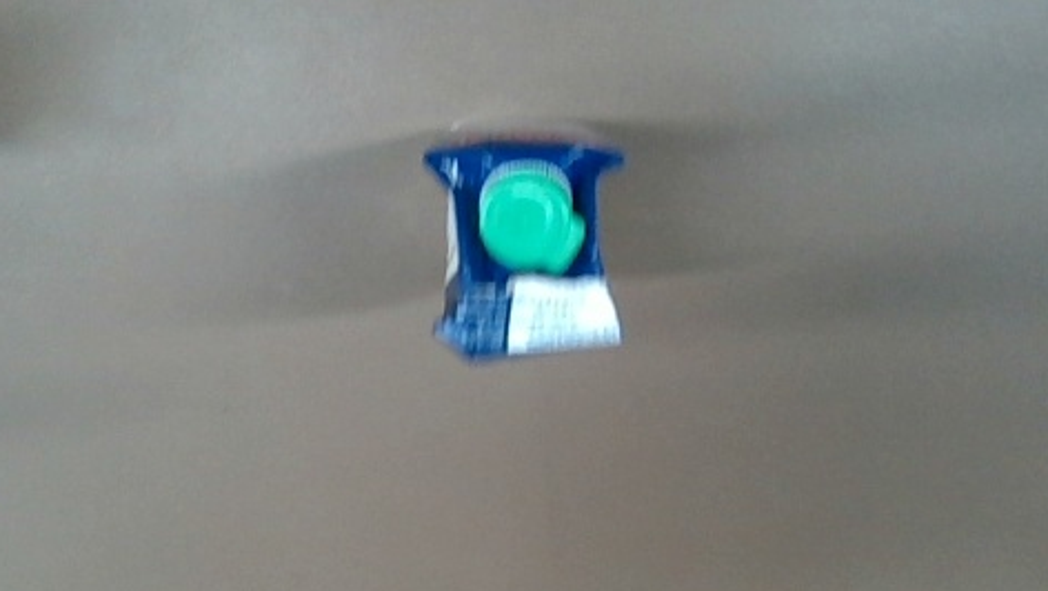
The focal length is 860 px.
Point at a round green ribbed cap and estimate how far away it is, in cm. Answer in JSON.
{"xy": [531, 229], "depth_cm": 28.2}
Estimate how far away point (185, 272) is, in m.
0.496
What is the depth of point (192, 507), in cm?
54.2
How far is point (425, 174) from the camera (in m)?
0.478
